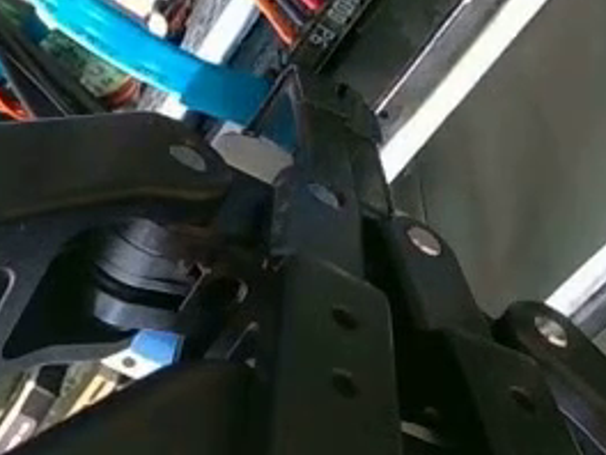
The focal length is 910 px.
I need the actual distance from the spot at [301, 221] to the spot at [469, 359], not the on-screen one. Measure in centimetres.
About 2.9 centimetres, straight-line.
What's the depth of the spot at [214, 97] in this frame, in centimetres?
Depth: 16.3 centimetres.
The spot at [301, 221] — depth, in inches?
Looks like 4.7 inches.
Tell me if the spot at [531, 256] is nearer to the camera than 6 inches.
no
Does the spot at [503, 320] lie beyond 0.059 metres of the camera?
yes
